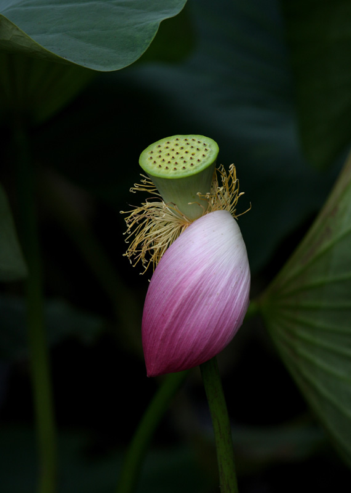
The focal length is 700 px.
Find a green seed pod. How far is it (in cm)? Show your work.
Pixel: (181, 170)
Endpoints: (170, 137), (197, 217)
Size in the image = √((197 − 170)² + (217 − 137)²) = 84 px
Physical size ≈ 4.7 cm
Depth = focal length × physical size ÷ size in the image = 700 × 4.7 ÷ 84 = 39.2 cm
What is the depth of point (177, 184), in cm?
38.7
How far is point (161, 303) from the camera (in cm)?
37.2
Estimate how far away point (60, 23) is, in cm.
47.6
